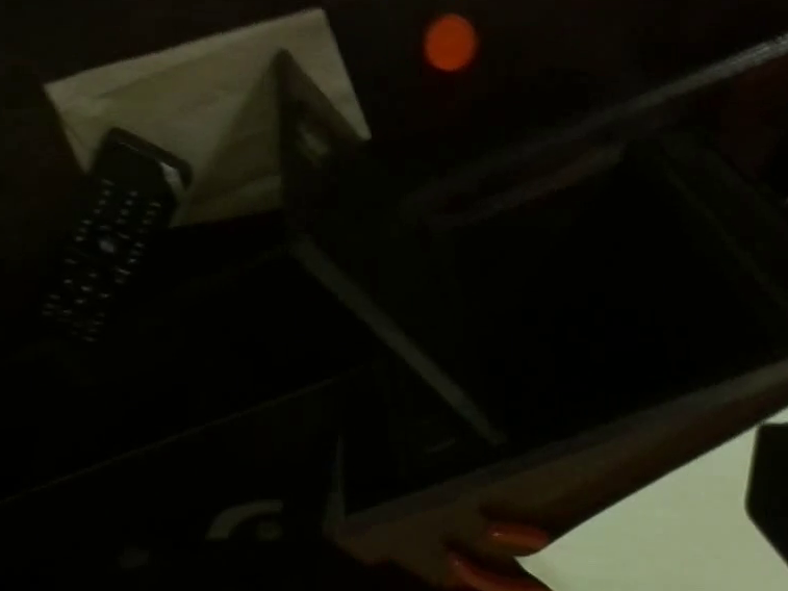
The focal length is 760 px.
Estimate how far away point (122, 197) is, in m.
0.50
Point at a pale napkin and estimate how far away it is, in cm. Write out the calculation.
Position in the image: (198, 101)
Endpoints: (189, 43), (237, 215)
Size in the image = sqrt((237 - 189)**2 + (215 - 43)**2) = 179 px
Physical size ~ 11.4 cm
Depth = focal length * physical size / size in the image = 760 * 11.4 / 179 = 48.4 cm
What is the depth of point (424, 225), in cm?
52.5
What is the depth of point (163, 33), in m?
0.45
